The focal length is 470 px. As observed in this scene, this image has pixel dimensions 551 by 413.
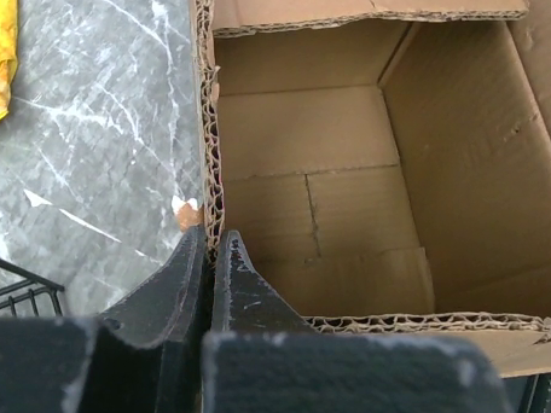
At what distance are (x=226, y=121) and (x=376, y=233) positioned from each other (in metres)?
0.16

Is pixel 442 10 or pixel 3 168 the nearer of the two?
pixel 442 10

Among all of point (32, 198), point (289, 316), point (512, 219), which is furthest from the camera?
point (32, 198)

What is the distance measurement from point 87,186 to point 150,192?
0.06 metres

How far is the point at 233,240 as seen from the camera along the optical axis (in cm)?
13.0

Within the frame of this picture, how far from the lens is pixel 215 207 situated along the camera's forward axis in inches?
5.43

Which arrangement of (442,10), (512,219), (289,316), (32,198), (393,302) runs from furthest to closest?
(32,198) → (393,302) → (512,219) → (442,10) → (289,316)

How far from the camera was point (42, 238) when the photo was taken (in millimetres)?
393

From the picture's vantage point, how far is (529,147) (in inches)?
10.75

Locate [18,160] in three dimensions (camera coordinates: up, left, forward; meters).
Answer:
(0.042, 0.234, 0.411)

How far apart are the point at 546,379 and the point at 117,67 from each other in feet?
1.55

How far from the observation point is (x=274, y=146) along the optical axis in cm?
42.6

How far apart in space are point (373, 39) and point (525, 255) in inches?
7.49

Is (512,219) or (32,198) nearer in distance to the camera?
(512,219)

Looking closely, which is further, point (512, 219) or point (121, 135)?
point (121, 135)

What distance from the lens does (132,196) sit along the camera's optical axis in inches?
16.32

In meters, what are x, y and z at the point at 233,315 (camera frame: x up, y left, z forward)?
(-0.019, 0.007, 0.082)

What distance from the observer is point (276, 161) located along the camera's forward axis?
42.2 cm

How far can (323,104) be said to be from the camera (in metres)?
0.44

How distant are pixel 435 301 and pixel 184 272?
312 mm

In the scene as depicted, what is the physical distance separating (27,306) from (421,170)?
33.7 centimetres

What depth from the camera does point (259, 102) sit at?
17.21 inches

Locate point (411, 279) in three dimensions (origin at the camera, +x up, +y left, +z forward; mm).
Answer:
(-57, -106, 382)
